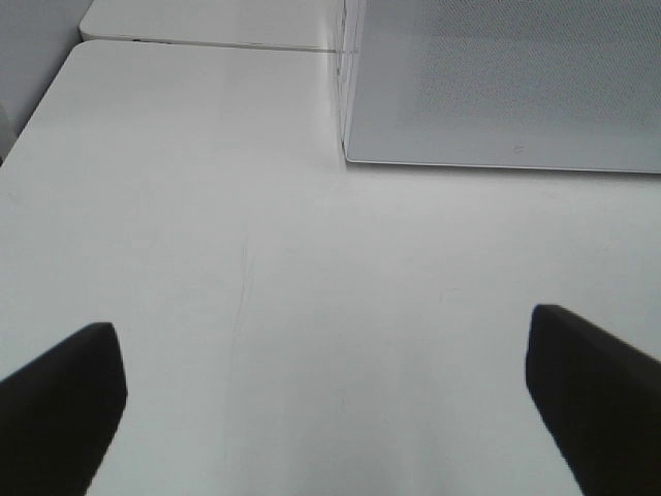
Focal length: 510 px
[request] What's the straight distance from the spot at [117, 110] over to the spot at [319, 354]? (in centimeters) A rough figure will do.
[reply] 39
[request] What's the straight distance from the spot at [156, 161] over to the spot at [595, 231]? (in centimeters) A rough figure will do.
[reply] 45
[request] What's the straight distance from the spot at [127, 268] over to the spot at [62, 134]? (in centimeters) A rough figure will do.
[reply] 22
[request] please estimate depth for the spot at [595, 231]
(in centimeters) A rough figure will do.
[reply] 49
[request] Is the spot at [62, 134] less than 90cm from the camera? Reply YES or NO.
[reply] YES
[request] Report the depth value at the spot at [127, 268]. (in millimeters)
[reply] 442
